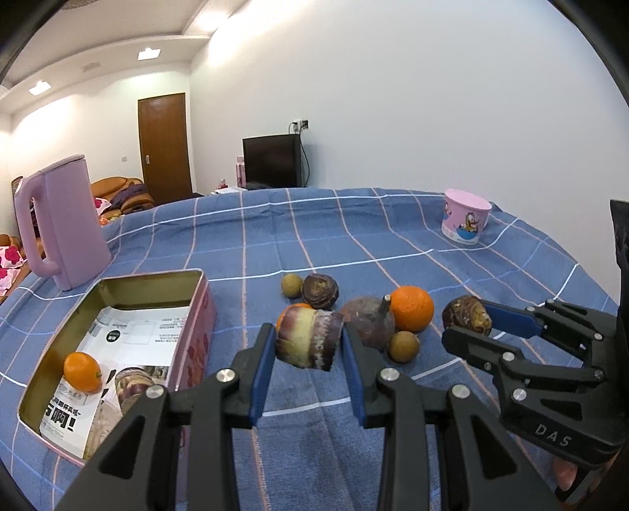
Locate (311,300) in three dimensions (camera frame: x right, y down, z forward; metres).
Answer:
(0.004, 0.031, 0.231)

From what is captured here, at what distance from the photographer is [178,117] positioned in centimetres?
309.8

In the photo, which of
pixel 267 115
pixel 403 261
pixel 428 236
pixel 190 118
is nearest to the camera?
pixel 403 261

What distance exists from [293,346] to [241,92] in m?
2.70

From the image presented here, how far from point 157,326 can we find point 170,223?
0.816 ft

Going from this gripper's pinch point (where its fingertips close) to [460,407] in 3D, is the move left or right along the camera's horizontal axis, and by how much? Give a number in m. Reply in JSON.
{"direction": "right", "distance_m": 0.049}

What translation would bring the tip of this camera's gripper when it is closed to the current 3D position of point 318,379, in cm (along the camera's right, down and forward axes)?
(0.8, 4.8, 3.5)

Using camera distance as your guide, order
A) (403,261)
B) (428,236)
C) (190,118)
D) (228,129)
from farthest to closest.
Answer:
(190,118)
(228,129)
(428,236)
(403,261)

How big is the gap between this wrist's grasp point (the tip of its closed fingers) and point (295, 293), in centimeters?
11.8

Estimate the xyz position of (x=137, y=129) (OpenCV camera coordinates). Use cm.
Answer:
(-278.3, -227.9, 267.6)

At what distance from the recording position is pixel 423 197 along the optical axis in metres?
0.46

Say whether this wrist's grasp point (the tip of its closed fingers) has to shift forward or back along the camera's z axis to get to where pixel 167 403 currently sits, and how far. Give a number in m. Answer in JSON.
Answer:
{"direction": "back", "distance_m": 0.070}

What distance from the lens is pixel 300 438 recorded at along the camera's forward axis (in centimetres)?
12.4

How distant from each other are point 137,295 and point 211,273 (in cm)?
10.3

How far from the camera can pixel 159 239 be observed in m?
0.38

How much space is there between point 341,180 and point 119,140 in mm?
3714

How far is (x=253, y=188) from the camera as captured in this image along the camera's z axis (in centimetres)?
202.1

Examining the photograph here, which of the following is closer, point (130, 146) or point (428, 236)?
point (428, 236)

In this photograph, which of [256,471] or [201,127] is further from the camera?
[201,127]

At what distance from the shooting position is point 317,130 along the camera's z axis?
146.0cm

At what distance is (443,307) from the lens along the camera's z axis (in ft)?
0.75

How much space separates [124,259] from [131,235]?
0.07 m

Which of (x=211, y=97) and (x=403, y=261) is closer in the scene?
(x=403, y=261)

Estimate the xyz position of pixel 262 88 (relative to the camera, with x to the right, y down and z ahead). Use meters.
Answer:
(-0.404, -1.621, 1.690)

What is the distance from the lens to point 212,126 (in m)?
2.66

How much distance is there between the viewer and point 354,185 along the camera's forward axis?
1414 millimetres

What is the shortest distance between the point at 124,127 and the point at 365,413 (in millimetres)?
4485
